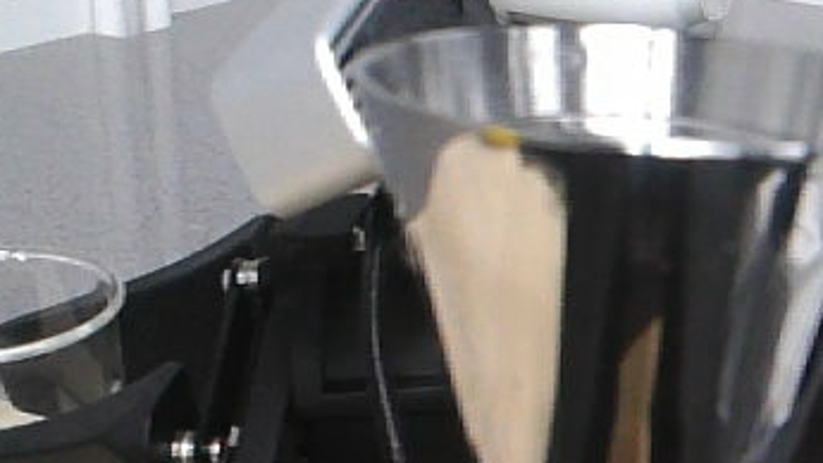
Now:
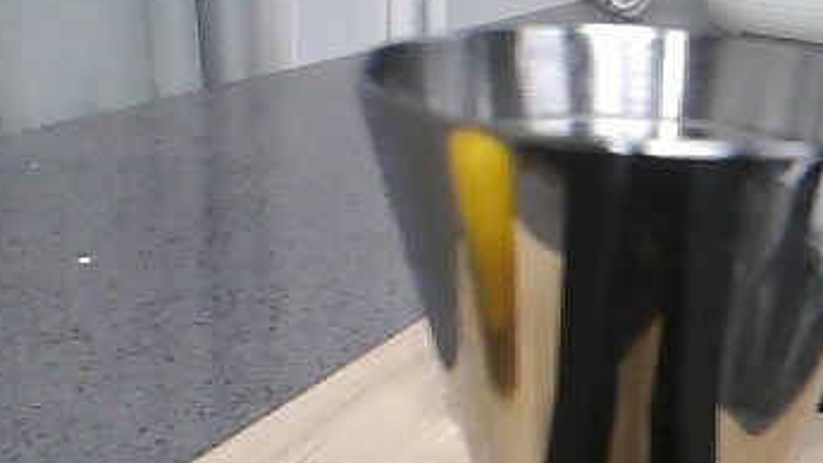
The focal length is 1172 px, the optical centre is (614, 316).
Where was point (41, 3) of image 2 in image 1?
out of view
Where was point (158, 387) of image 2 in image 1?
out of view
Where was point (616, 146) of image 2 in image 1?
moved
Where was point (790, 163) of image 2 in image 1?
moved
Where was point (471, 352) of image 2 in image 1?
moved
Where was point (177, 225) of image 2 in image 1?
out of view
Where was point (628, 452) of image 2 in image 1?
moved
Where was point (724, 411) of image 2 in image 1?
moved
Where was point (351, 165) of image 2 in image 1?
out of view
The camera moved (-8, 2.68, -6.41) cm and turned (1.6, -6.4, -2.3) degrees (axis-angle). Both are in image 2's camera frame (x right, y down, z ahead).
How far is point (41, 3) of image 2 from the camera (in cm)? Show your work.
Same point in image 1: out of view, so can't triangulate
Depth ≈ 63.5 cm
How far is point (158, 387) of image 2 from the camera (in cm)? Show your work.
Same point in image 1: out of view, so can't triangulate
Depth ≈ 38.1 cm
